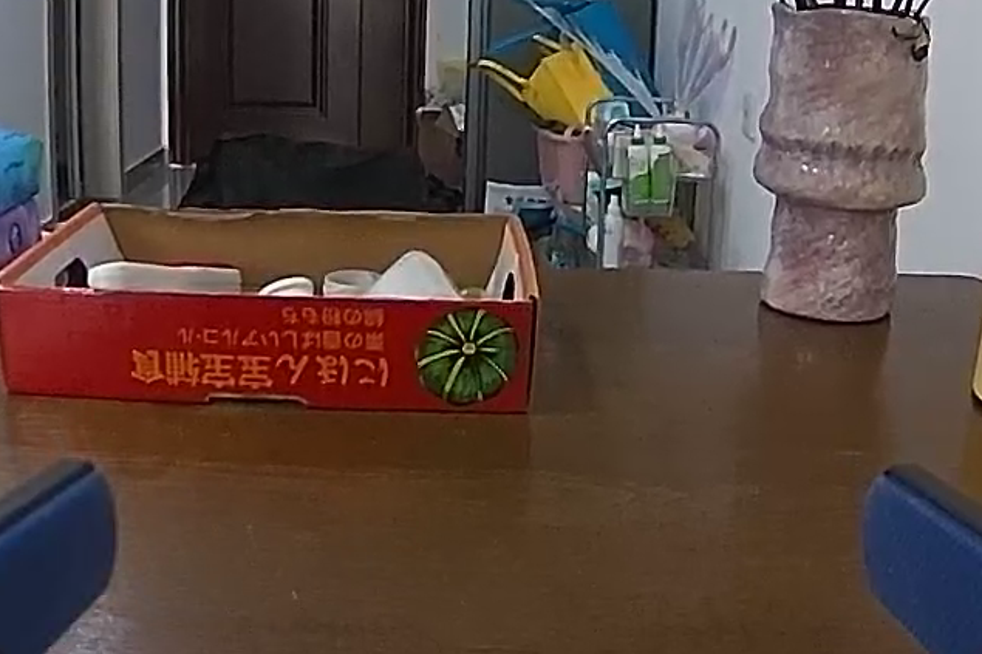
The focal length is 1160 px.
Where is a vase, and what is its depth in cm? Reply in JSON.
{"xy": [846, 81], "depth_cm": 81.9}
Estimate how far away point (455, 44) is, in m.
5.082
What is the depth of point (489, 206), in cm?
343.0
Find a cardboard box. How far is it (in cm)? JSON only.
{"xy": [365, 353], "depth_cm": 66.4}
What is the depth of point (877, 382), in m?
0.738
